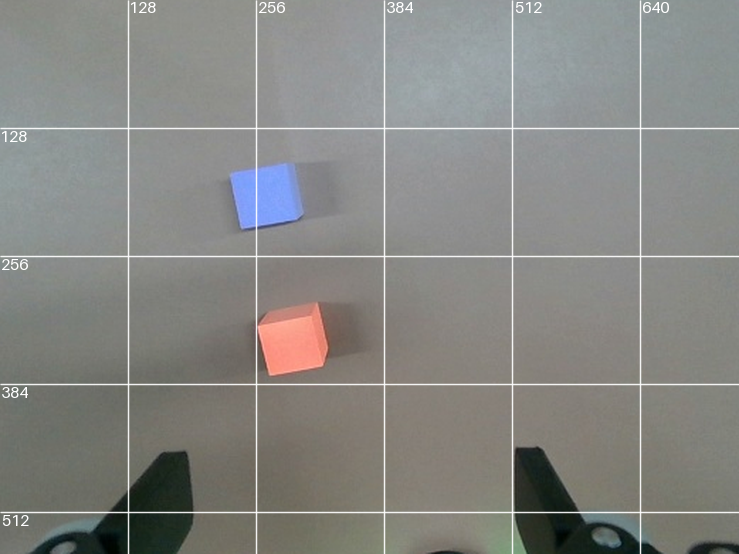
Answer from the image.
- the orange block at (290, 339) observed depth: 61 centimetres.
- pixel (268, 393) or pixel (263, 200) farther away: Pixel (268, 393).
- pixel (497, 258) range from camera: 64 centimetres.
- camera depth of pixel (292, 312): 64 centimetres.
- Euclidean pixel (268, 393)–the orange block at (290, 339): 12 centimetres.
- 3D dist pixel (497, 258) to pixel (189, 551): 56 centimetres.
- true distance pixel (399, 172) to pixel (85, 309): 41 centimetres.
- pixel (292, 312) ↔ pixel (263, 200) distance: 14 centimetres.
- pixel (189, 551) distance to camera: 75 centimetres.
